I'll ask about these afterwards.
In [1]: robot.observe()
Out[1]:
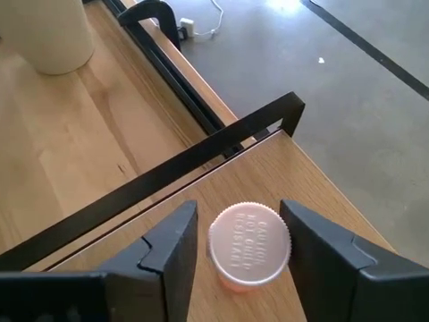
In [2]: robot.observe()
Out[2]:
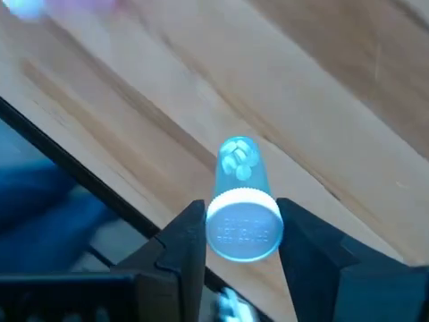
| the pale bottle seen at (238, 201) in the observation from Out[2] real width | 2.0 cm. |
